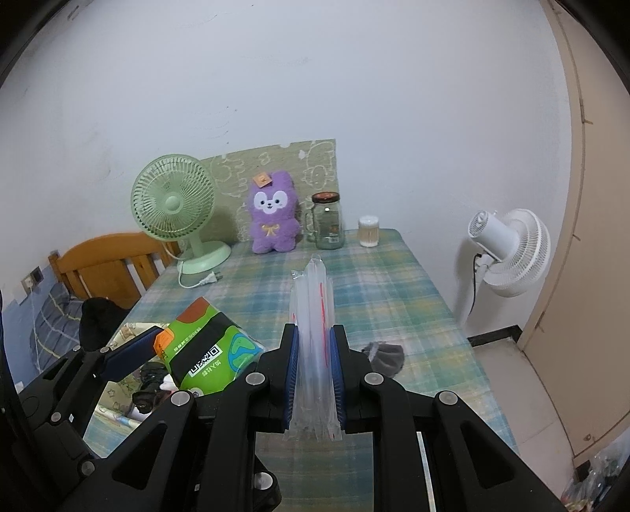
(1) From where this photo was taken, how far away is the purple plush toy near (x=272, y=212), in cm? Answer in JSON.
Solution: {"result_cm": 60.7}
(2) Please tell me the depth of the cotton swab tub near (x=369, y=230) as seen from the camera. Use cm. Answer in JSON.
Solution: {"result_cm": 60.4}
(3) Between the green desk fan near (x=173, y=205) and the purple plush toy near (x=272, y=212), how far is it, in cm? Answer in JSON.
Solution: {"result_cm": 25.3}
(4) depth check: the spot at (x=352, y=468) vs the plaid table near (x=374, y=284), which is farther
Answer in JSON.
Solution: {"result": "plaid table near (x=374, y=284)"}
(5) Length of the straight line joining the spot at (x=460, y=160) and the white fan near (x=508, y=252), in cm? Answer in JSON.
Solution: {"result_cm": 31.9}
